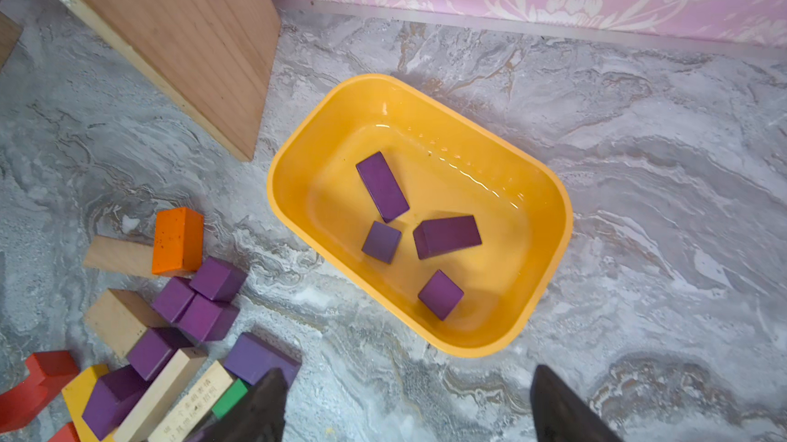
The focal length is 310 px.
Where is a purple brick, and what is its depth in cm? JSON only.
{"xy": [374, 169], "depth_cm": 31.5}
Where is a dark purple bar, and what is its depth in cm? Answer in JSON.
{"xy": [441, 236], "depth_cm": 29.0}
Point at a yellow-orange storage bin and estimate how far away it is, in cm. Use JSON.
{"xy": [459, 171], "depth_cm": 32.8}
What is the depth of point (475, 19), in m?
0.416
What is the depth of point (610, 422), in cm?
25.5
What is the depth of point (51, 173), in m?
0.366
